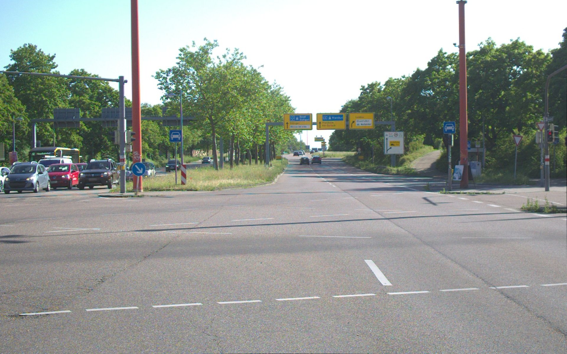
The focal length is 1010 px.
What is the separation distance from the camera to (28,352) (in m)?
8.43

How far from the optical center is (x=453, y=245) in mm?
18400

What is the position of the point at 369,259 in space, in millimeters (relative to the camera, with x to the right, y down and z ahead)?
(1374, 1336, 15774)

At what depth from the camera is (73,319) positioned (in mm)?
9954

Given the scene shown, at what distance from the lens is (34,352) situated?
8.29 m

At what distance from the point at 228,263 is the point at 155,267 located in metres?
1.17

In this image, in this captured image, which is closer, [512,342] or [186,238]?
[512,342]

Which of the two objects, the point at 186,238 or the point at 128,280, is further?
the point at 186,238

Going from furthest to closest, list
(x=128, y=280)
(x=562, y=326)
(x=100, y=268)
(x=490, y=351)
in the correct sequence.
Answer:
(x=100, y=268), (x=128, y=280), (x=562, y=326), (x=490, y=351)

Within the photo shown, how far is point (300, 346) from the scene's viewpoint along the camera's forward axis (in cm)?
860

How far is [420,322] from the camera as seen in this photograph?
981 cm

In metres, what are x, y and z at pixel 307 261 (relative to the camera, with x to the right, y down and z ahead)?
(0.39, 1.34, 15.38)

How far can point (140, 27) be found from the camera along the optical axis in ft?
157

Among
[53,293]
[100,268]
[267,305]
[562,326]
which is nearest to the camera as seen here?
[562,326]

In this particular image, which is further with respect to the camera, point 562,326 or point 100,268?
point 100,268

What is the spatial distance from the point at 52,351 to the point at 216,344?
1371 millimetres

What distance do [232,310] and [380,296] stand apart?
202 cm

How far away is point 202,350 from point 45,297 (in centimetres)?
380

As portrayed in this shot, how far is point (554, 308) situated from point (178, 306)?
404 cm

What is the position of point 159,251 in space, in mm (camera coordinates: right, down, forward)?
(-2064, 1302, 17036)

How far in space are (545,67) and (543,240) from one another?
54597mm

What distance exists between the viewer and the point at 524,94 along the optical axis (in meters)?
73.8

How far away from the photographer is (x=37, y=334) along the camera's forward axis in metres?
9.12
